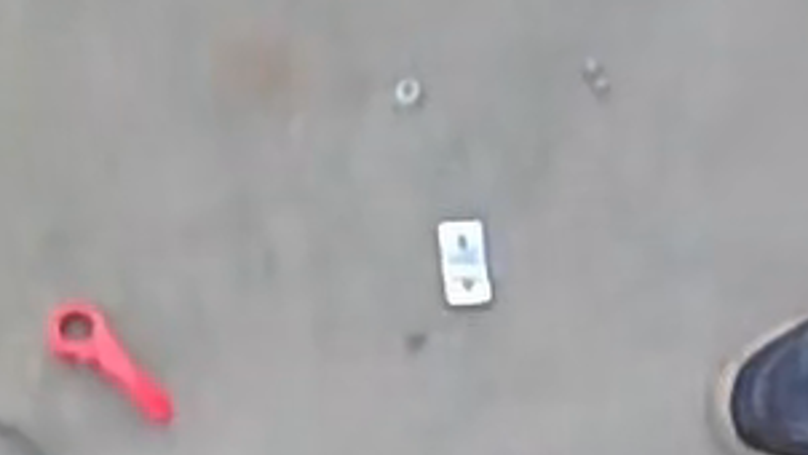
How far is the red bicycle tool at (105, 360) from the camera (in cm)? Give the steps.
Edge pixels: (48, 320), (173, 405)
Physical size parallel to the image plane ≈ 9.0 cm
Apparent size = √((173 − 48)² + (405 − 320)²) = 151 px
Focal length ≈ 1870 px
Distance = focal length × physical size ÷ apparent size = 1870 × 9.0 ÷ 151 = 111.5 cm
